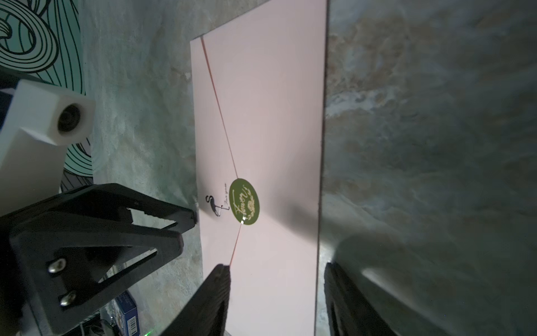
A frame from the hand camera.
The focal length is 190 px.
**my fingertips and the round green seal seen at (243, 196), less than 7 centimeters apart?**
Yes

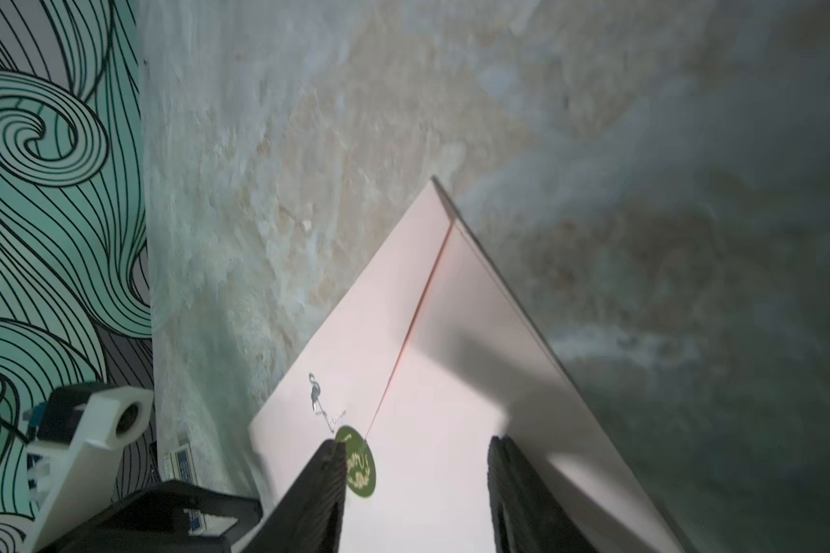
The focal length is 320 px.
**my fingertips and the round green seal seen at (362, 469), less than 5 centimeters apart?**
No

